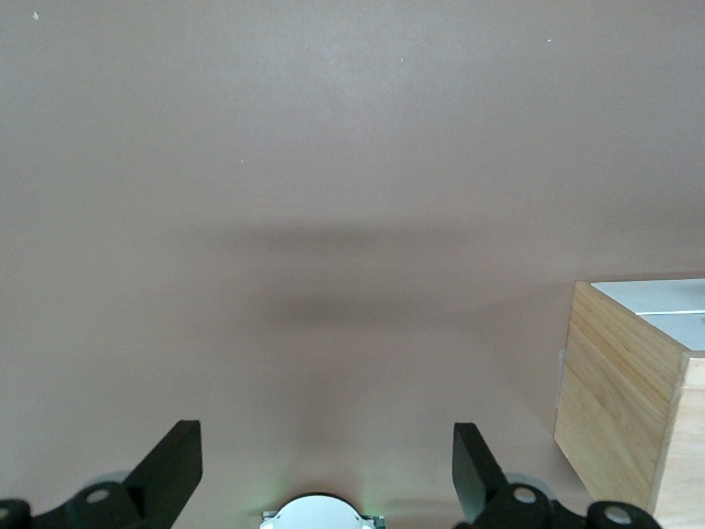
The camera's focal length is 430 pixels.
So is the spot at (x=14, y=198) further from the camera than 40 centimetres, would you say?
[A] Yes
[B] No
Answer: [A]
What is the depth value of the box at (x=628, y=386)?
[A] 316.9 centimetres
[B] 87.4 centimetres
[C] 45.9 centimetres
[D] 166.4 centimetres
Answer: [C]
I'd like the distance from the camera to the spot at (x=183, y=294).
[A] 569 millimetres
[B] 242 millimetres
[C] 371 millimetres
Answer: [A]
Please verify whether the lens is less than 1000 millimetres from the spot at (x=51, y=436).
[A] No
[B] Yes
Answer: [B]
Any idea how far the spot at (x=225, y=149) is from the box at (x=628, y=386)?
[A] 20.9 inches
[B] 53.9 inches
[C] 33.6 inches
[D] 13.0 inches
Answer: [A]
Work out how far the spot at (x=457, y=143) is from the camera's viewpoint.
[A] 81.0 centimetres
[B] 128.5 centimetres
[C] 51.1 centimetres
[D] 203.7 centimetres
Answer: [C]
